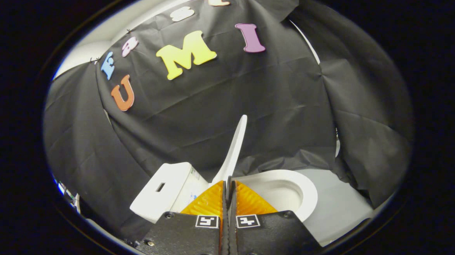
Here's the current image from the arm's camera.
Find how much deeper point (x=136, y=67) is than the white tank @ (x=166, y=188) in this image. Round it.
35 centimeters
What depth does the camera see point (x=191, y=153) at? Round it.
111 centimeters
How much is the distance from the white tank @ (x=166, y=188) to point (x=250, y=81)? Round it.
85 centimeters
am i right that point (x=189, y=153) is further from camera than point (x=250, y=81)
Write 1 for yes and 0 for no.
1
